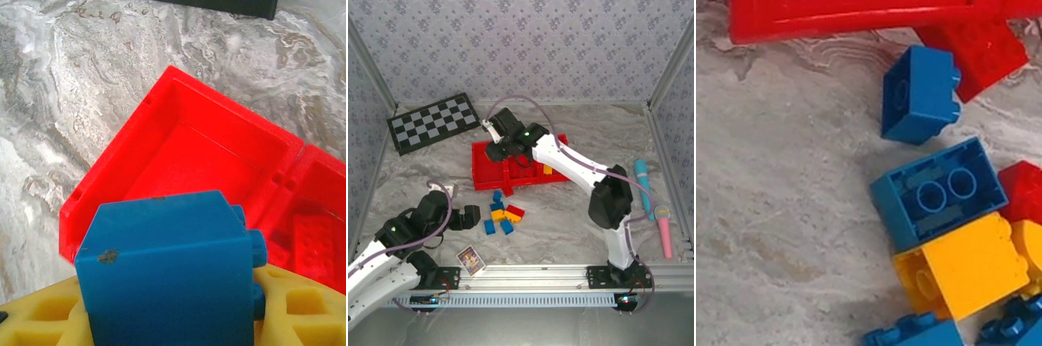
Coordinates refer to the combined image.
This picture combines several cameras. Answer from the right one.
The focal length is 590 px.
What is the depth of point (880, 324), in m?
0.24
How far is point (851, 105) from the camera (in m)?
0.26
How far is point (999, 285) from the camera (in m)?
0.23
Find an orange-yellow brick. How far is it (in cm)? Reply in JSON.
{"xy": [970, 267], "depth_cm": 22.8}
